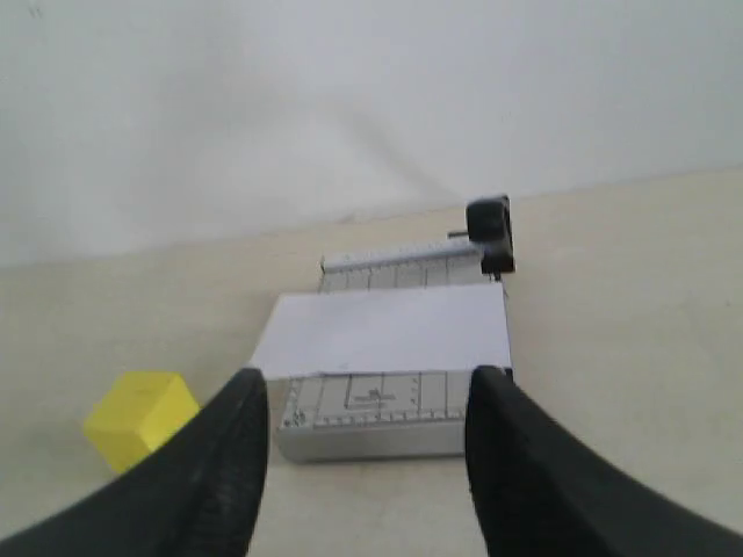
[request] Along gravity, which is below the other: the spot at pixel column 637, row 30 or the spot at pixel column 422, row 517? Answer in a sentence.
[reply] The spot at pixel column 422, row 517 is lower.
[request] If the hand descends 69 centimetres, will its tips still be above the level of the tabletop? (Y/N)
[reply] N
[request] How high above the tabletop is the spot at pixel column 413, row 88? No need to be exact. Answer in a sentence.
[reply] It's 16 centimetres up.
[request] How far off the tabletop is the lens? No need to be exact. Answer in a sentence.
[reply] It's 37 centimetres up.
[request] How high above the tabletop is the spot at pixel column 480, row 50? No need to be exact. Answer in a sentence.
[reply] Its height is 18 centimetres.
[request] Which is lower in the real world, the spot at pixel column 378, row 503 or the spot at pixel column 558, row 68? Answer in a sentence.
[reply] It's the spot at pixel column 378, row 503.
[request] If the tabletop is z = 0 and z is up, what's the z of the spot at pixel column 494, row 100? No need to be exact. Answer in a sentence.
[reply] Its height is 13 centimetres.
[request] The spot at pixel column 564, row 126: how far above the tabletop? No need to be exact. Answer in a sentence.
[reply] Its height is 8 centimetres.
